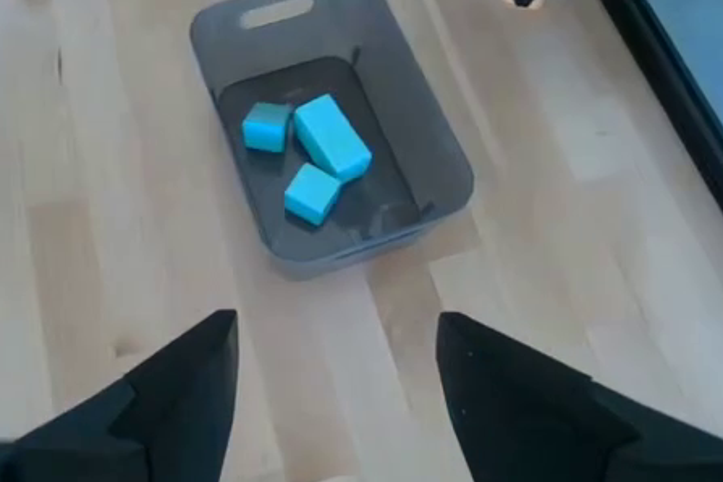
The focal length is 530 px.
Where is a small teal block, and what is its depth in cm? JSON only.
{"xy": [311, 194], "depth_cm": 37.7}
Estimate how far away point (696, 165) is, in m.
0.43
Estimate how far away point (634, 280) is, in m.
0.40
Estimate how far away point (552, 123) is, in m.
0.44
